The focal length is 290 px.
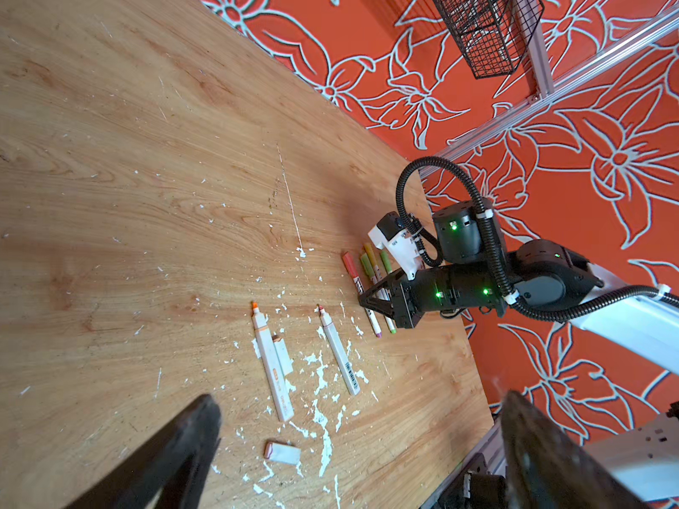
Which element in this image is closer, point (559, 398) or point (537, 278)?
point (537, 278)

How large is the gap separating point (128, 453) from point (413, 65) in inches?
29.09

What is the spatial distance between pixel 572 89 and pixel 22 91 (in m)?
1.035

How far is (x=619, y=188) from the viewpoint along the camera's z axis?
632mm

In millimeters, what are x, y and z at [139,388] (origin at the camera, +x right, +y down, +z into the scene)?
(-157, 98, 237)

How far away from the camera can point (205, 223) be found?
323 mm

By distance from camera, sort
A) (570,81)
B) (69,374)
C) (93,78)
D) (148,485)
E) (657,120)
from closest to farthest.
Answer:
(148,485)
(69,374)
(93,78)
(657,120)
(570,81)

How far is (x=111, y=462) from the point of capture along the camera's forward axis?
214mm

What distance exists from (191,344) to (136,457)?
0.226 m

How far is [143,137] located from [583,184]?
90.0 centimetres

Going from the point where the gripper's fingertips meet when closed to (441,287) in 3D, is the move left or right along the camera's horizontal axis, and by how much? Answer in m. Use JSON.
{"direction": "right", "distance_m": 0.132}

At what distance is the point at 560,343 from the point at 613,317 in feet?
1.651

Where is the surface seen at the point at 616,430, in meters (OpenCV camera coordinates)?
(0.608, 0.361, 0.605)

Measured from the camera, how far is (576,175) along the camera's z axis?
27.27 inches

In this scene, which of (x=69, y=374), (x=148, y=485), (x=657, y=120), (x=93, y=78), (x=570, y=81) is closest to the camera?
(x=148, y=485)

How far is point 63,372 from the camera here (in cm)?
21.1

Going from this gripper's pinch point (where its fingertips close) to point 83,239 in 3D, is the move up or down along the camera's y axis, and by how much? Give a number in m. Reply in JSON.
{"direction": "up", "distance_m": 0.059}

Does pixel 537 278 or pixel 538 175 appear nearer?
pixel 537 278

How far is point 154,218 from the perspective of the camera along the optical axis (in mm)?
287

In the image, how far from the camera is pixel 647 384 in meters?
0.580

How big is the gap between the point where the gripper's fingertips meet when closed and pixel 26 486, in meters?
0.226

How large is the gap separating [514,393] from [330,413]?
0.312m

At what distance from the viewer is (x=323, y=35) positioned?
0.536 meters

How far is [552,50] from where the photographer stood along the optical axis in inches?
25.02

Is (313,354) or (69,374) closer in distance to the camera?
(69,374)

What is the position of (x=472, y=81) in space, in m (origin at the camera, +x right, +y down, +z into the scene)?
(0.334, -0.408, 0.688)

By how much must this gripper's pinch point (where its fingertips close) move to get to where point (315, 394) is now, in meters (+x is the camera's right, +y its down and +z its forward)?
(-0.032, 0.110, 0.259)
